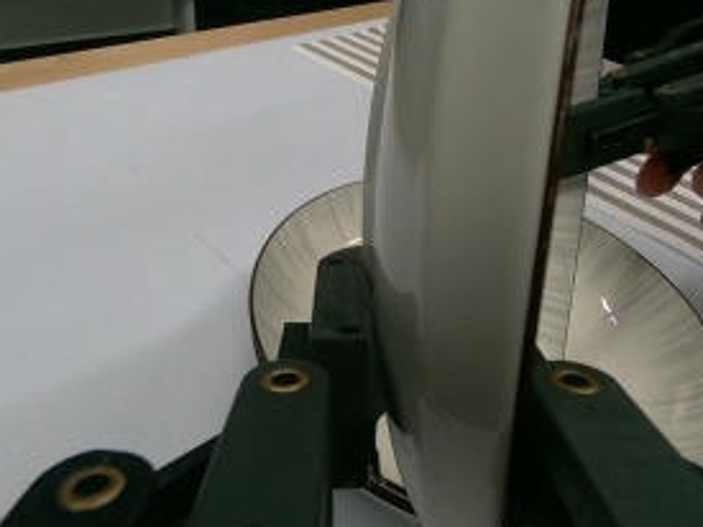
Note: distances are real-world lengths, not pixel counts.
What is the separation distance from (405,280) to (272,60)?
454 millimetres

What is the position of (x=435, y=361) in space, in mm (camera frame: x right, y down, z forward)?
(10, 12, 68)

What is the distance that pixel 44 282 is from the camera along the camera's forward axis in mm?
248

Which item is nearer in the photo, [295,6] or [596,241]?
[596,241]

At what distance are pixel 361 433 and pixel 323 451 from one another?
0.019 metres

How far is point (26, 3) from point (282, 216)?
1583 millimetres

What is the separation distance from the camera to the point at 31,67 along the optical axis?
0.431 m

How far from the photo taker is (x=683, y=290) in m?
0.307

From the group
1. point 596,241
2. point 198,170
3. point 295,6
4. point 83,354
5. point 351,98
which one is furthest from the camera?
point 295,6

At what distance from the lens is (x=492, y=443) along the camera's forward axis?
0.070 meters

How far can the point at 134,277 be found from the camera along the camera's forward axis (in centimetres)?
25.8

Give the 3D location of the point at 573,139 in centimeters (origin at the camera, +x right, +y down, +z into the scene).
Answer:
(7.8, -4.3, 19.5)

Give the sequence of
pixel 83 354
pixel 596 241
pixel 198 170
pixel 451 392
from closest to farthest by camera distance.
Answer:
pixel 451 392
pixel 83 354
pixel 596 241
pixel 198 170

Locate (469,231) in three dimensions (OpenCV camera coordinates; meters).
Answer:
(0.013, -0.004, 0.063)

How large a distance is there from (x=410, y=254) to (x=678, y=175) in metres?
0.204

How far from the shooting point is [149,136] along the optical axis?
36.0 centimetres

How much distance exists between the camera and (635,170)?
0.407 metres

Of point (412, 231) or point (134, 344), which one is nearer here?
point (412, 231)

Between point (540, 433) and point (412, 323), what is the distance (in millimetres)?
21

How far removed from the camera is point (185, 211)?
11.91 inches

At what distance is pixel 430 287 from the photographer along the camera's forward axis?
6.6 centimetres

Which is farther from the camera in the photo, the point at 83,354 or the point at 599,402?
the point at 83,354
